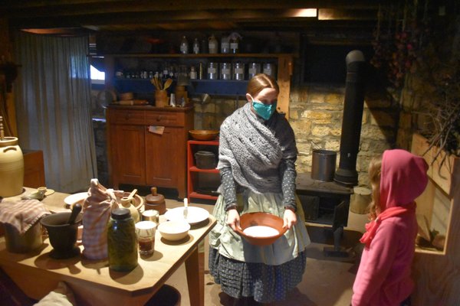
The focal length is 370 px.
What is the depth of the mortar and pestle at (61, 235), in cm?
129.0
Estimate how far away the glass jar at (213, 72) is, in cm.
404.3
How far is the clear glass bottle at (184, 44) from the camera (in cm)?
404.3
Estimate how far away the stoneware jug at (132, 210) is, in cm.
148.5
